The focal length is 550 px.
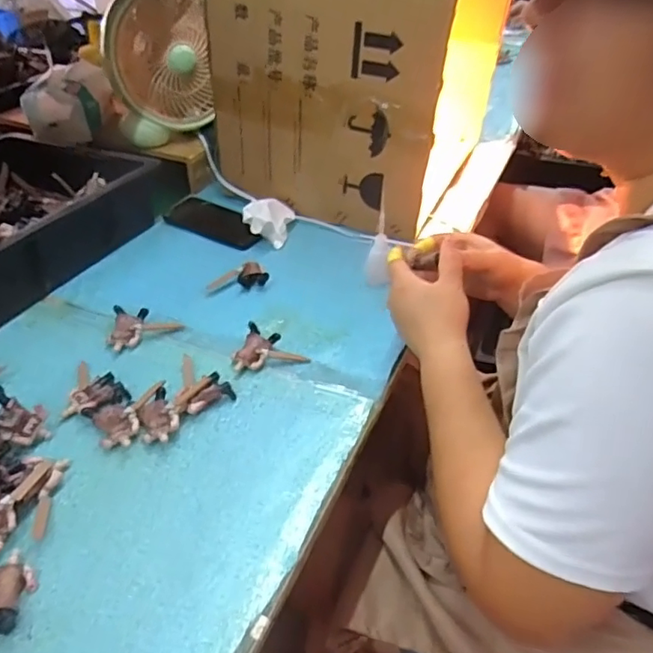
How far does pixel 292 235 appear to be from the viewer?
785 mm

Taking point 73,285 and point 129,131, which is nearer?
point 73,285

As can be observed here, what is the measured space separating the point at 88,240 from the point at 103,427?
30.5cm

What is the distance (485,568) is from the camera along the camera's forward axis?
1.325ft

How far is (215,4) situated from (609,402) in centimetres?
65.2

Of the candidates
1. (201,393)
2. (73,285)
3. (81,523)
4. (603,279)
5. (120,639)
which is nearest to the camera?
(603,279)

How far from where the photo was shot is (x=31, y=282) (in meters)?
0.646

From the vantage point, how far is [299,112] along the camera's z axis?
2.365 feet

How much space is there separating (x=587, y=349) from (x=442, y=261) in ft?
0.742

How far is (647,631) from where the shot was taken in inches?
17.07

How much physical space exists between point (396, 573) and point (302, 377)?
226mm

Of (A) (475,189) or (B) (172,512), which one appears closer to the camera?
(B) (172,512)

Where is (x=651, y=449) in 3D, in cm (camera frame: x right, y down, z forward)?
(18.4, 7.0, 31.1)

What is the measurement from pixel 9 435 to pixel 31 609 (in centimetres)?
15.8

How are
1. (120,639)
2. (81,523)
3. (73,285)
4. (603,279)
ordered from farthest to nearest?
1. (73,285)
2. (81,523)
3. (120,639)
4. (603,279)

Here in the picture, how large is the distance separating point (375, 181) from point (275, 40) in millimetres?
212

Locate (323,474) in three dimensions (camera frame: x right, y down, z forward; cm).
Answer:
(-0.3, 12.9, 48.1)

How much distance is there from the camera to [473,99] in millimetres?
1009

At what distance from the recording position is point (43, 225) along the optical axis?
0.635 m

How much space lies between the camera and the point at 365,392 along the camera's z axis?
1.835 feet

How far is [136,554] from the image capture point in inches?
16.63

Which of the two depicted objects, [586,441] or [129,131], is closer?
[586,441]

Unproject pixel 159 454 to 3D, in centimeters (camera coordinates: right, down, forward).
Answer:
(-15.0, 11.5, 49.3)
